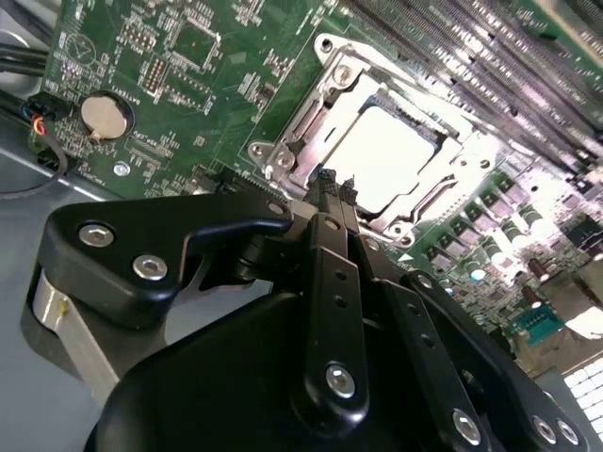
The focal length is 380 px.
(1) Would you say the green board seen at <178, 56> sits under 30 cm away from the camera?
[a] Yes
[b] No
Solution: a
(2) How far is the spot at pixel <316, 250> from where the picture was taken?
[a] 10 cm
[b] 5 cm
[c] 22 cm
Solution: a
(3) Depth estimate for the spot at pixel <262, 105>, please.
[a] 10 cm
[b] 6 cm
[c] 17 cm
[d] 4 cm
Solution: c
(4) Distance from camera: which is greater, the spot at pixel <201, 377> or the spot at pixel <224, 130>?
[a] the spot at pixel <224, 130>
[b] the spot at pixel <201, 377>
Solution: a
(5) How much extra distance from the camera does the spot at pixel <371, 95> have compared with the spot at pixel <45, 282>?
[a] 13 cm
[b] 9 cm
Solution: b
(6) I'd like to know the distance between the cpu cover seen at <302, 122> and the green board seen at <178, 56>.
[a] 2 cm
[b] 3 cm
[c] 1 cm
[d] 6 cm
Solution: d
(7) camera to the cpu cover seen at <302, 122> distance pls
[a] 16 cm
[b] 9 cm
Solution: a
(8) What's the distance between the spot at pixel <45, 282> and the spot at pixel <371, 95>?
[a] 14 cm
[b] 23 cm
Solution: a
